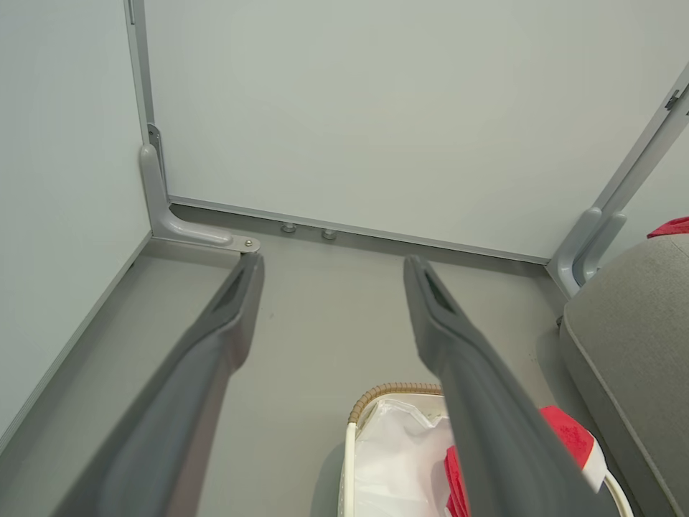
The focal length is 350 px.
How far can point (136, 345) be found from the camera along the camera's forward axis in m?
0.584

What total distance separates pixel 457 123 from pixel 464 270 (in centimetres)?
38.5

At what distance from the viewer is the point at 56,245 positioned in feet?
1.341

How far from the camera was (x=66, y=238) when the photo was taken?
0.429 meters

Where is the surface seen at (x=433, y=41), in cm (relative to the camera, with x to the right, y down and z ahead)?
(15.5, -37.9, 62.1)

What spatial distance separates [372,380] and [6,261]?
1.794 ft

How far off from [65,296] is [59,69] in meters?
0.282

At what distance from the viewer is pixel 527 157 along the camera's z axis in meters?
0.749

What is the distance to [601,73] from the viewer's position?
0.652 meters

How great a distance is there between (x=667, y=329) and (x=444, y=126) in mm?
496

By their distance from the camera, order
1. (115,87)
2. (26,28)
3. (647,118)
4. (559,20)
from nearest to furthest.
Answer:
(26,28) → (115,87) → (559,20) → (647,118)

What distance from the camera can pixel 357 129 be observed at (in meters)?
0.714

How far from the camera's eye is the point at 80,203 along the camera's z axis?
17.64 inches

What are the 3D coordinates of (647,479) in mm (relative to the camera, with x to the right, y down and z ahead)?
(424, 308, 466)

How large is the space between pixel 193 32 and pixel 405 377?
0.733m

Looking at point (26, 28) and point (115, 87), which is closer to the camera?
point (26, 28)

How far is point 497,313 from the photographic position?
2.715 ft

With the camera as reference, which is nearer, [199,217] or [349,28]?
[349,28]

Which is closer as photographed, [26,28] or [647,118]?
[26,28]

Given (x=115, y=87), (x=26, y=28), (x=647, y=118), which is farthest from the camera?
(x=647, y=118)

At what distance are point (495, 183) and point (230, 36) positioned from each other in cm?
60.6

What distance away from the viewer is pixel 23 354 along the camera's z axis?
371mm

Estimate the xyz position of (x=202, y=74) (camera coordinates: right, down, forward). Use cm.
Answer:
(-26.6, -34.8, 64.9)
